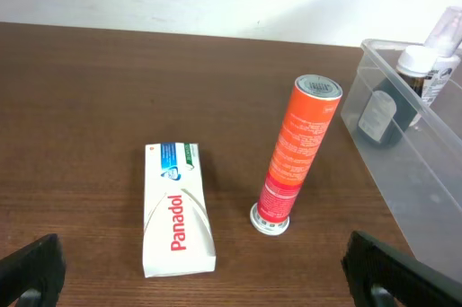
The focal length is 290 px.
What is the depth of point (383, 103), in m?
0.304
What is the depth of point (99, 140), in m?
0.321
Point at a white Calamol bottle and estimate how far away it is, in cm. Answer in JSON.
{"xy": [455, 23], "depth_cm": 30.0}
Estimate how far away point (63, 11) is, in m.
0.529
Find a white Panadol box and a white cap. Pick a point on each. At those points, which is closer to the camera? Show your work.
White Panadol box: at (177, 236), depth ≈ 21.1 cm
White cap: at (417, 59), depth ≈ 32.3 cm
Comparison: 21.1 < 32.3
Closer: white Panadol box
